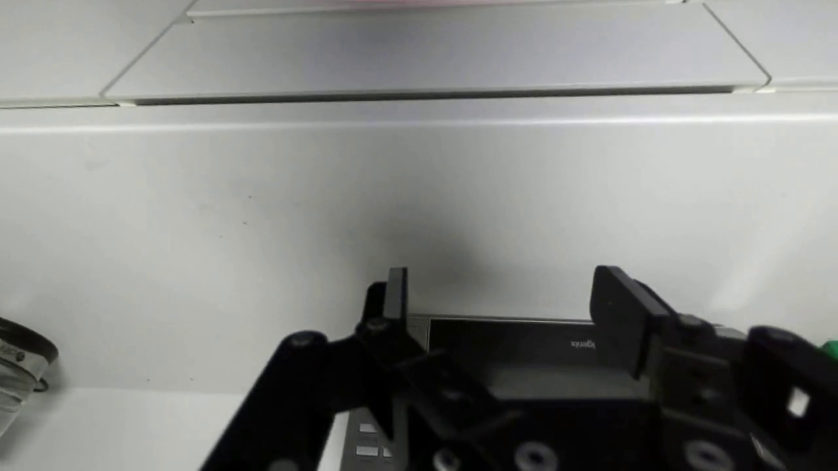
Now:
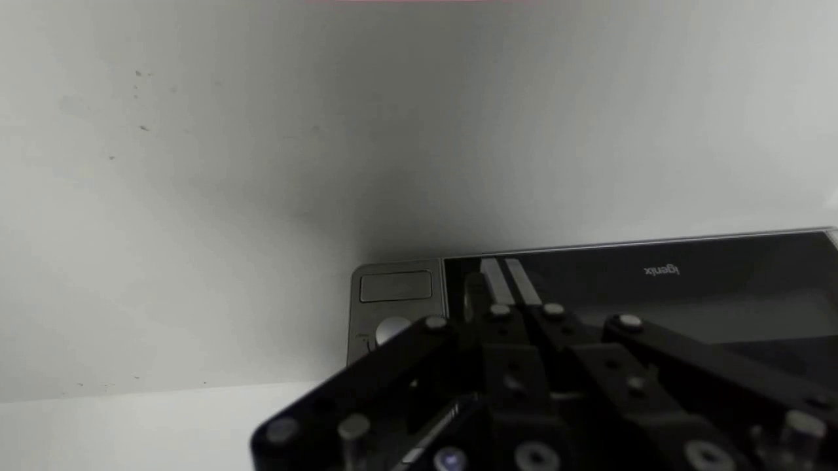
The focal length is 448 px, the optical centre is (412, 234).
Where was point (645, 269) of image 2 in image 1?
[571, 342]
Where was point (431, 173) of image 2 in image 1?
[422, 262]
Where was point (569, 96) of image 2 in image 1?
[509, 228]
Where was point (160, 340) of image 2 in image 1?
[217, 352]
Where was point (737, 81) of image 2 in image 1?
[617, 229]
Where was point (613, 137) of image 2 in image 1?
[541, 252]
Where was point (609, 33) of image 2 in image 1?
[530, 198]
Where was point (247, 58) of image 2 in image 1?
[313, 194]
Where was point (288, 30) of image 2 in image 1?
[338, 183]
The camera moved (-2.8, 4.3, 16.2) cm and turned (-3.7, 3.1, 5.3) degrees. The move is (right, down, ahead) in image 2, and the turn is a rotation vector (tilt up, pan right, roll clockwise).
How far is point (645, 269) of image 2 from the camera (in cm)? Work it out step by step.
In image 1: (571, 342)
Lens distortion: small
Corrected for the turn = (571, 342) rotated by (3.7, -3.1, -5.3) degrees = (550, 297)
Parallax in x = 550 - 645 = -95 px
Pixels from centre = 550 - 412 = 138 px
Depth = (focal length * move right - pixels from centre * move ahead) / parallax = (448 * (-2.8) - 138 * 16.2) / (-95) = (-1254.4 - 2235.6) / (-95) = -3490 / (-95) = 36.7 cm
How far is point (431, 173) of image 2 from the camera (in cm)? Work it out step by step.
In image 1: (422, 262)
Lens distortion: small
Corrected for the turn = (422, 262) rotated by (3.7, -3.1, -5.3) degrees = (399, 233)
Parallax in y = 233 - 173 = 60 px
Pixels from centre = 233 - 234 = -1 px
Depth = (focal length * move down - pixels from centre * move ahead) / parallax = (448 * 4.3 - (-1) * 16.2) / 60 = (1926.4 - (-16.2)) / 60 = 1942.6 / 60 = 32.4 cm
